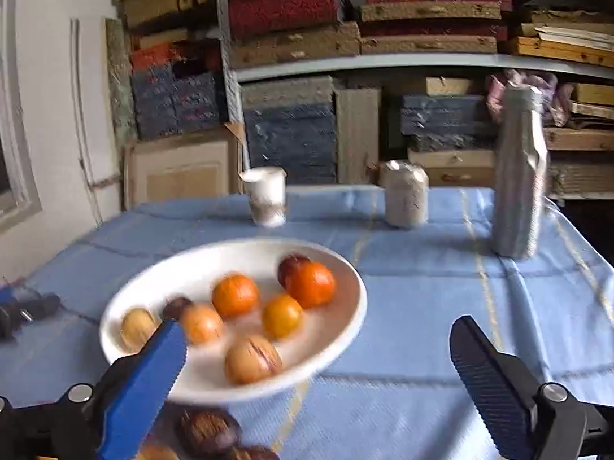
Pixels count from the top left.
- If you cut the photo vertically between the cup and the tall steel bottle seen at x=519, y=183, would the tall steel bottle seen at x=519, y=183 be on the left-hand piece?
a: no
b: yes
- a
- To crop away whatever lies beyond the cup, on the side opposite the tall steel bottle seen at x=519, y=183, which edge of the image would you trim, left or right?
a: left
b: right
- a
